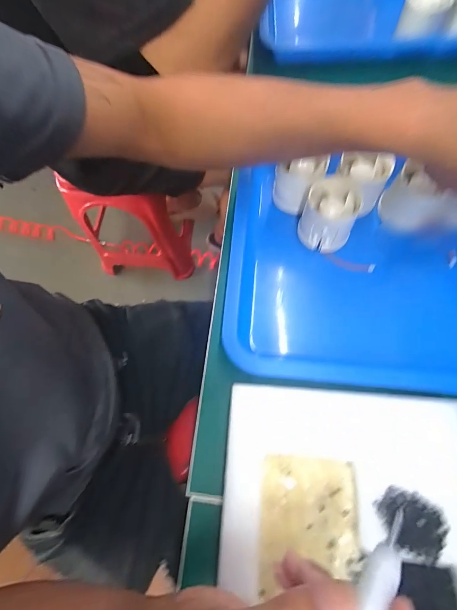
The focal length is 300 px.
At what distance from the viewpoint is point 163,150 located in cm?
27.1

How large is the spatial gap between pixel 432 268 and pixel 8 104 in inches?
14.76

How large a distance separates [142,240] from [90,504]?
93.3 cm

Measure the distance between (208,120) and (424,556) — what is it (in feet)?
1.16

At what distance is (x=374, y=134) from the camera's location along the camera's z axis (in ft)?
0.72

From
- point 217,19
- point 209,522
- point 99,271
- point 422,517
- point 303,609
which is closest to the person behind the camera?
point 303,609

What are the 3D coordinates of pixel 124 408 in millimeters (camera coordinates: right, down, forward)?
(-149, 148, 428)

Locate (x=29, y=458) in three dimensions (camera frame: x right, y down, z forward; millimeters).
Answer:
(-193, 149, 289)

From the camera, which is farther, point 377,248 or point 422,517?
point 377,248

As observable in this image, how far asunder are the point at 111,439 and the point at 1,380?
192 millimetres

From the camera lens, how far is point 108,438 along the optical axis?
1.299 feet

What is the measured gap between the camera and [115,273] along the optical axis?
1.17 m

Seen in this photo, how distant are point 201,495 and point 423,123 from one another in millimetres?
332

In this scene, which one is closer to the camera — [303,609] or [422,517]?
[303,609]

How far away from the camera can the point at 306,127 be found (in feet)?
0.74

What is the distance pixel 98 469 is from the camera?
403mm

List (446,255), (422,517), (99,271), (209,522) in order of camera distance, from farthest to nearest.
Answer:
(99,271) > (446,255) > (209,522) > (422,517)

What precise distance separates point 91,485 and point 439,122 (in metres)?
0.53

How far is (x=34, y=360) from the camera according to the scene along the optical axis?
0.28 metres

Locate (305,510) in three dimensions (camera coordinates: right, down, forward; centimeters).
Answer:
(5.9, 15.8, 22.8)

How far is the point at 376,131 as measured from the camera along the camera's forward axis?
0.22 metres

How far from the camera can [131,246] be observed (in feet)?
3.90

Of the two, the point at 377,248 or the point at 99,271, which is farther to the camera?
the point at 99,271
